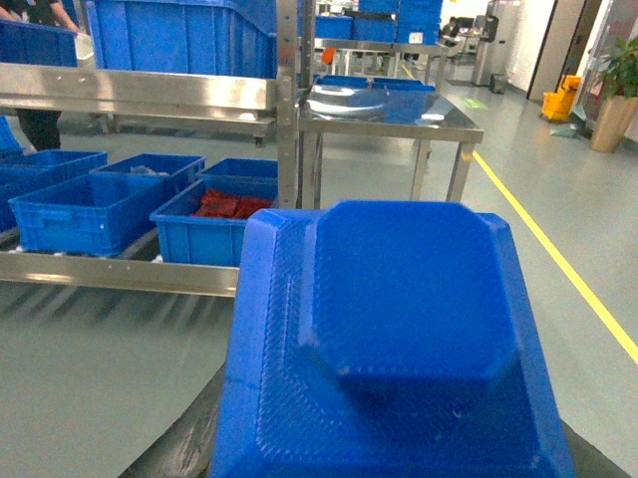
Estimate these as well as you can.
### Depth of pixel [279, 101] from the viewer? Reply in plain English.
Pixel [279, 101] is at a depth of 1101 mm.

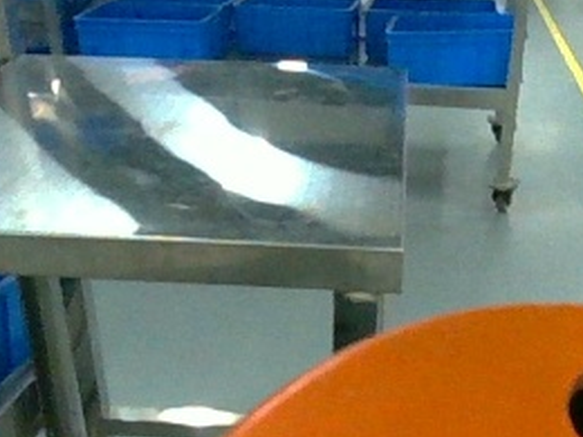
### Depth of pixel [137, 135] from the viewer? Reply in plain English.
Pixel [137, 135] is at a depth of 993 mm.

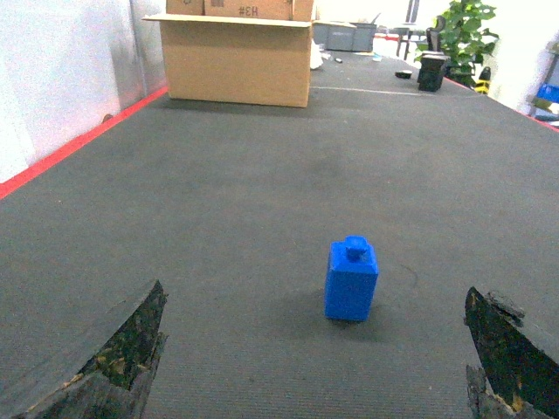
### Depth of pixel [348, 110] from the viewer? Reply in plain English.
Pixel [348, 110] is at a depth of 1163 mm.

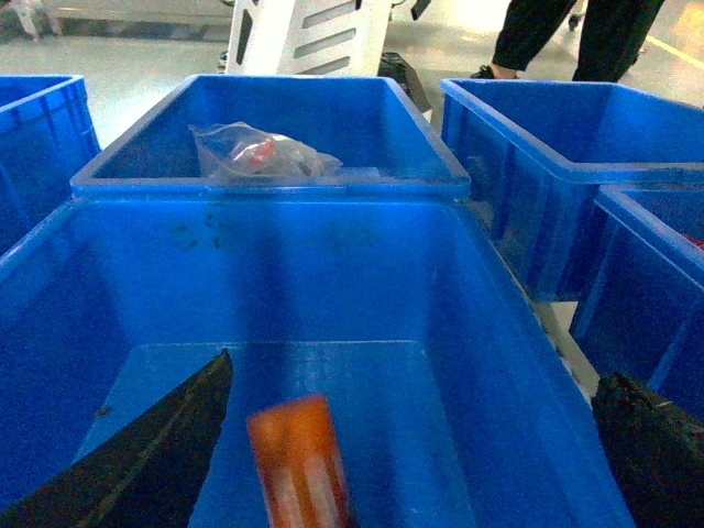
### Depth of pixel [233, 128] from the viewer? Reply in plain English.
Pixel [233, 128] is at a depth of 607 mm.

